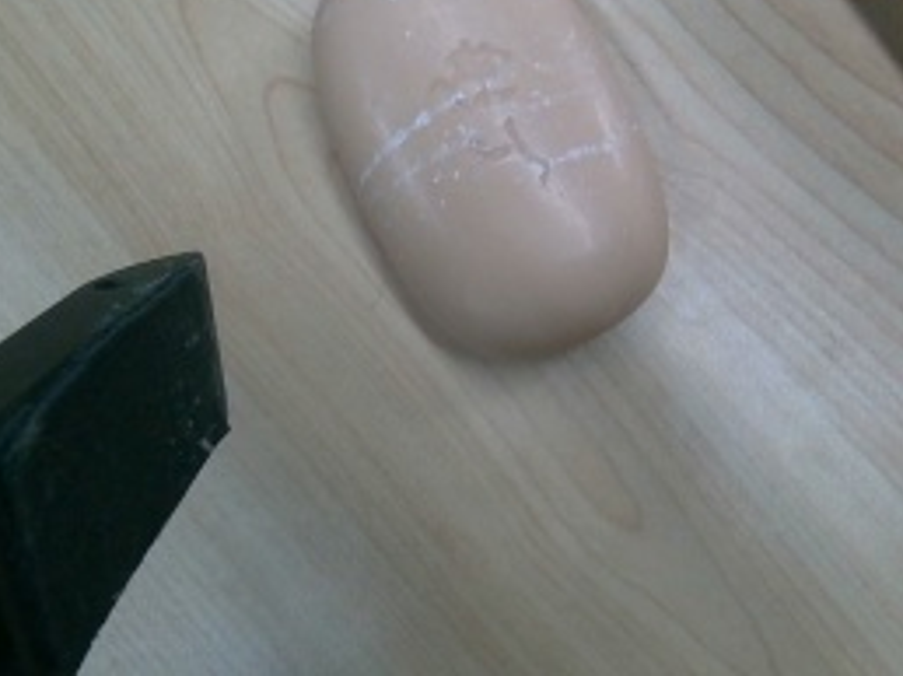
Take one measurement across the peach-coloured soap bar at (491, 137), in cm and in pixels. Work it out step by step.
Actual size ≈ 5.6 cm
Opposite edges: (358, 198), (616, 81)
Apparent size = √((616 − 358)² + (198 − 81)²) = 283 px
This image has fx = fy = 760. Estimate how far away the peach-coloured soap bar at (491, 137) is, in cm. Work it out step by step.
Depth = focal length × actual size / apparent size = 760 × 5.6 / 283 = 15.0 cm
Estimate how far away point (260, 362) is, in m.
0.160
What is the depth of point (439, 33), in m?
0.147
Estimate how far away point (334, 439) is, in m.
0.159
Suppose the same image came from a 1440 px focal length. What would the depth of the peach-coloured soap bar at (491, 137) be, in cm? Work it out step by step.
Depth = focal length × actual size / apparent size = 1440 × 5.6 / 283 = 28.5 cm
